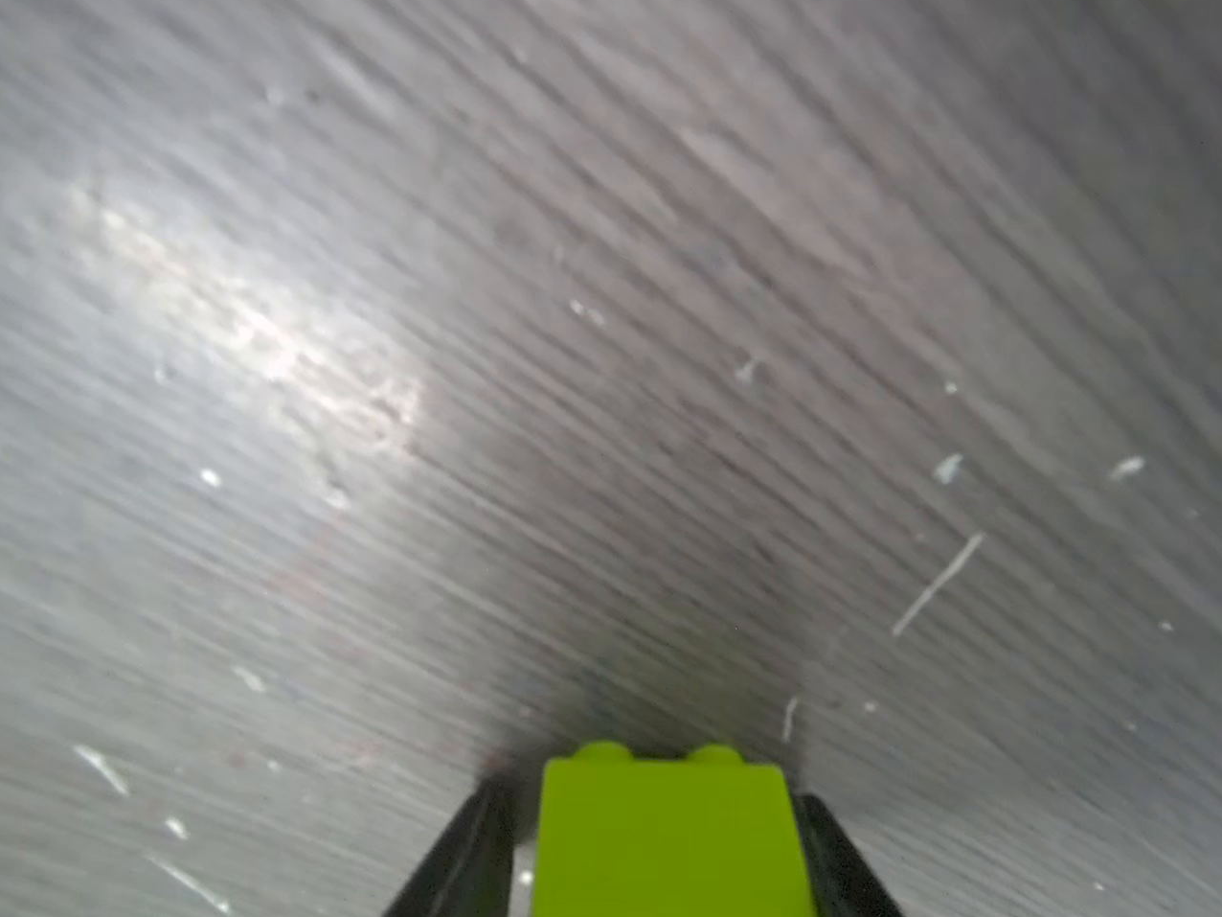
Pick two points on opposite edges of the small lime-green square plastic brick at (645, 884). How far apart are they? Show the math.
True span ≈ 3.2 cm
Edges: (535, 884), (809, 884)
Span in the image = 809 − 535 = 274 px
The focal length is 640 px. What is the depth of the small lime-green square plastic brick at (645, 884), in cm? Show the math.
Depth = focal length × true span / span in the image = 640 × 3.2 / 274 = 7.5 cm
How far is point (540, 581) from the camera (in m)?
0.079
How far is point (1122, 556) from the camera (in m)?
0.082
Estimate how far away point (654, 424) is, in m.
0.071
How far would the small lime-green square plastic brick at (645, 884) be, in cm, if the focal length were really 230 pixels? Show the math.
Depth = focal length × true span / span in the image = 230 × 3.2 / 274 = 2.7 cm
